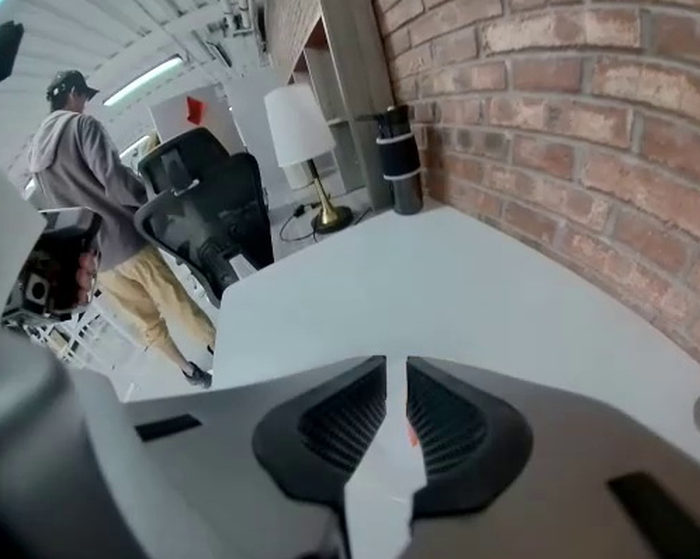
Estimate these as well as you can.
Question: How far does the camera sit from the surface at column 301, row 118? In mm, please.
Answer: 401mm, roughly.

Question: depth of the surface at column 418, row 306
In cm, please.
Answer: The surface at column 418, row 306 sits about 30.4cm away.

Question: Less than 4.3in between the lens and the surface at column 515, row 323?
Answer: No

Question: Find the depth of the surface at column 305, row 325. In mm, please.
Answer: Its depth is about 354mm.

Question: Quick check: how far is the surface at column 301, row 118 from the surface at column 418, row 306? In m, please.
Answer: 0.461m

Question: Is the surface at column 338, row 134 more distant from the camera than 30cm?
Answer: Yes

